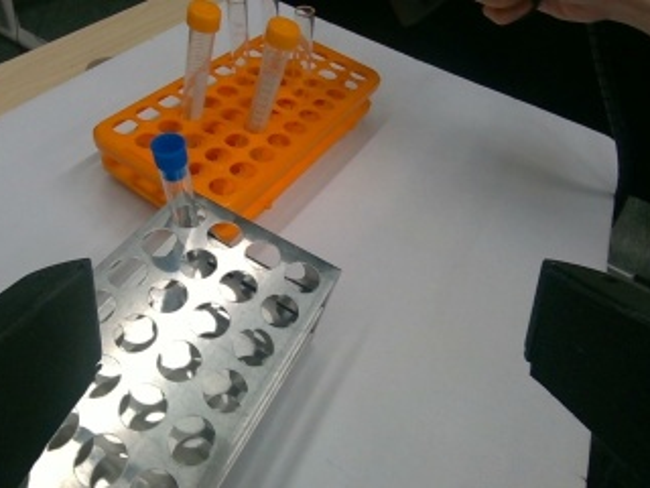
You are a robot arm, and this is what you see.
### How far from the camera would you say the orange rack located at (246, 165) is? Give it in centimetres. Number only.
31.1

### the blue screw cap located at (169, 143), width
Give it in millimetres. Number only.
14

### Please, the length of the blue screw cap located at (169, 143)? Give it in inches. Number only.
0.8

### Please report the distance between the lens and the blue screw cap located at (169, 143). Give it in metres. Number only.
0.200

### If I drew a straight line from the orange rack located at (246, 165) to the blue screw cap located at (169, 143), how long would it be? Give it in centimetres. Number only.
11.6

